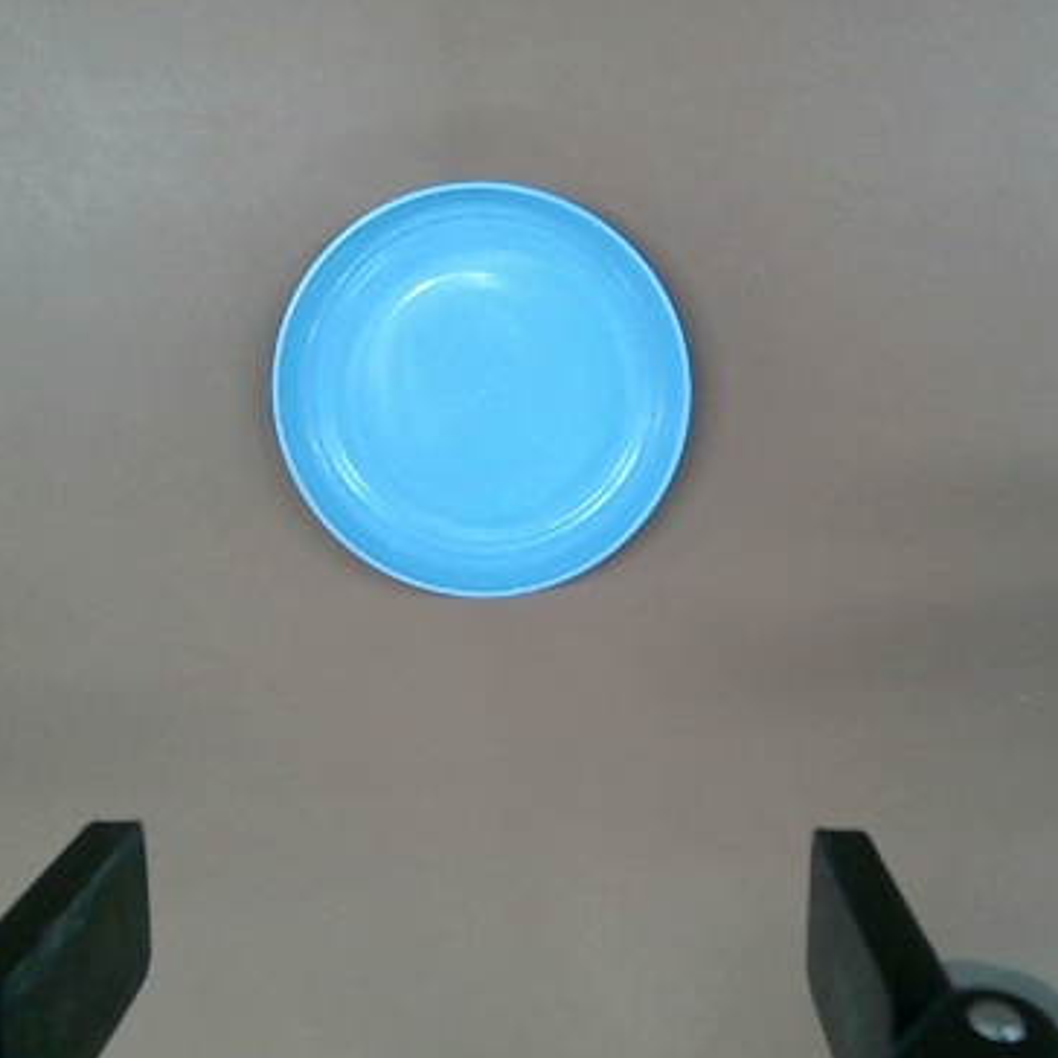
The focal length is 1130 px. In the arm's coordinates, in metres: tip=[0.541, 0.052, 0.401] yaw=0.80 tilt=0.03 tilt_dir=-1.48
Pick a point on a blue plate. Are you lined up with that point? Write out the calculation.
Blue plate: at (481, 379)
Spot straight below the gripper: (548, 450)
Offset right in the picture ≈ -0.033 m
Offset up in the picture ≈ 0.035 m
Picture right, in the arm's axes = (cos(yaw), sin(yaw)) = (cos(0.80), sin(0.80)) = (0.697, 0.717)
Picture up, in the arm's axes = (-sin(yaw), cos(yaw)) = (-0.717, 0.697)
Move = offset right × picture right + offset up × picture up = -0.033 × (0.697, 0.717) + 0.035 × (-0.717, 0.697) = (-0.048, 0.001) m
New position = tip + move = (0.541, 0.052) + (-0.048, 0.001) = (0.493, 0.053) m
Distance to move = √((-0.048)² + 0.001²) = 0.048 m
Lined up (within 0.02 m)? 0.048 ≥ 0.02, so no
